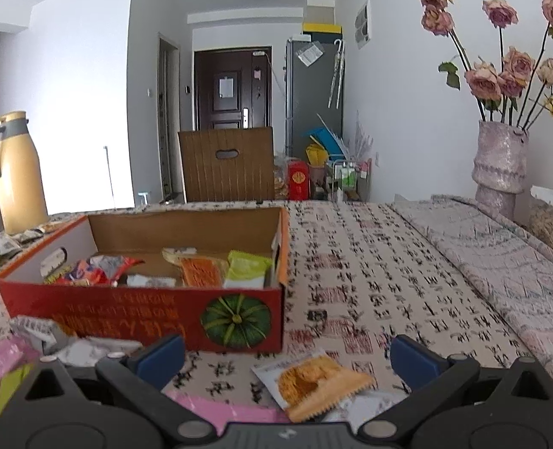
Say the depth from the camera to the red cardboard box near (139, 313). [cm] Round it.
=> ~24 cm
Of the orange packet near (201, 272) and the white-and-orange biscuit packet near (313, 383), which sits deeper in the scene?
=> the orange packet
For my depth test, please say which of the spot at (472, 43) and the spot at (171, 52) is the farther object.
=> the spot at (171, 52)
